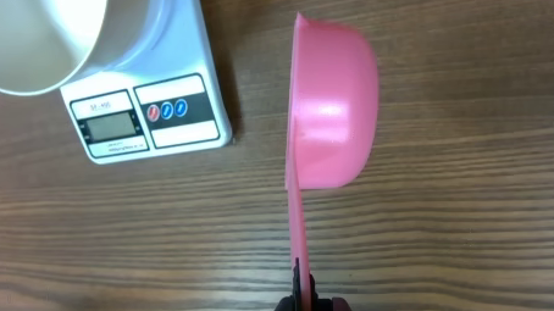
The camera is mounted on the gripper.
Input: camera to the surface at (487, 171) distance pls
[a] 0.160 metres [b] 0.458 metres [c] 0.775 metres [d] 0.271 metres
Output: [d]
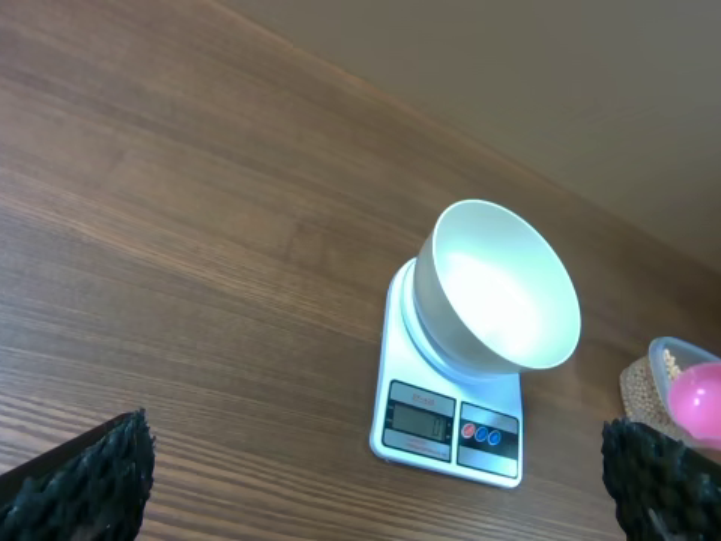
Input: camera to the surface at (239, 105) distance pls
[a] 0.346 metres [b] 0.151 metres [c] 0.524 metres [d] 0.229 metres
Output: [c]
